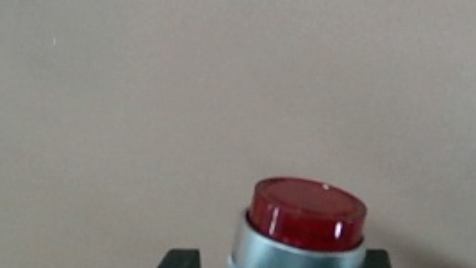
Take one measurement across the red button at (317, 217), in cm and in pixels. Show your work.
True span ~ 2.2 cm
Endpoints: (252, 204), (362, 226)
Span in pixels = sqrt((362 - 252)**2 + (226 - 204)**2) = 112 px
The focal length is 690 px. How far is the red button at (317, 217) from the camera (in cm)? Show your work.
Depth = focal length * true span / span in pixels = 690 * 2.2 / 112 = 13.6 cm
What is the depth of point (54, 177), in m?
0.409
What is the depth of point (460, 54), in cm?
40.6
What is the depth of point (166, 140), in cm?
40.8
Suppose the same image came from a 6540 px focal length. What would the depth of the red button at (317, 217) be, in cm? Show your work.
Depth = focal length * true span / span in pixels = 6540 * 2.2 / 112 = 128.5 cm
